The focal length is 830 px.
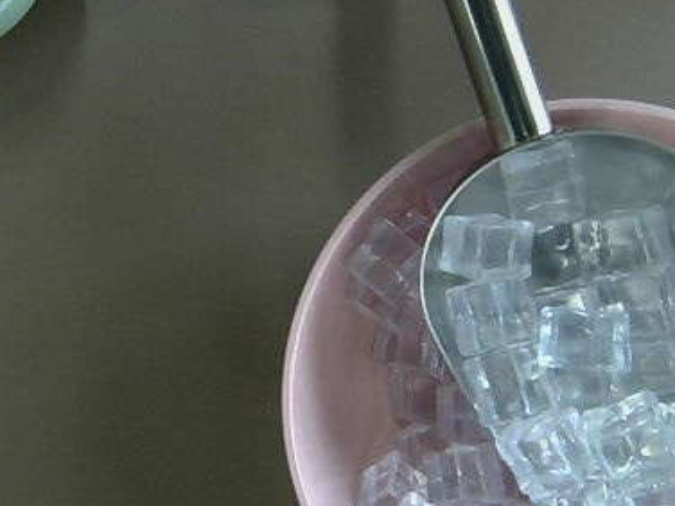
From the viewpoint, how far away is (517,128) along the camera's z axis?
0.258 metres

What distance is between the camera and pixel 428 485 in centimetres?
31.8

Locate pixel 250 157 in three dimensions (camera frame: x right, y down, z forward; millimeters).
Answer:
(-40, -44, 376)

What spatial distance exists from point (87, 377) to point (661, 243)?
0.803 ft

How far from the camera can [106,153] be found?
37.6 cm

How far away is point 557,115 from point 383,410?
0.143 meters

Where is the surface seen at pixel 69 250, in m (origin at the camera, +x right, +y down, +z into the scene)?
(-0.123, -0.001, 0.374)

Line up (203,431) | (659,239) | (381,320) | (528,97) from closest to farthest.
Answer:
(528,97) < (659,239) < (381,320) < (203,431)

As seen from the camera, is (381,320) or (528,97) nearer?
(528,97)

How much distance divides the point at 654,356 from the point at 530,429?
0.047m

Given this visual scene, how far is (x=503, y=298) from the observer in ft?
0.935

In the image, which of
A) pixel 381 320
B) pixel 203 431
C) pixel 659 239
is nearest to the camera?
pixel 659 239

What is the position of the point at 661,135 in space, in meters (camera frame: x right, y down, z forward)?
(0.108, -0.039, 0.286)

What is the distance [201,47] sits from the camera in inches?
14.94

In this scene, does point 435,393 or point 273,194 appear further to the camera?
point 273,194

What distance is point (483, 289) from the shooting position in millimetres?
285

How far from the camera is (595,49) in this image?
379mm

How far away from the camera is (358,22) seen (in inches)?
14.97

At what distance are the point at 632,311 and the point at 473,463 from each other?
8.2 cm

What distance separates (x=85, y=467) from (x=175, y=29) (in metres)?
0.205

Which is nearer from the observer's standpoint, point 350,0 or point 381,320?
point 381,320

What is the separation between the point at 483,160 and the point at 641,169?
0.056 m

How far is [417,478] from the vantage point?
321 millimetres
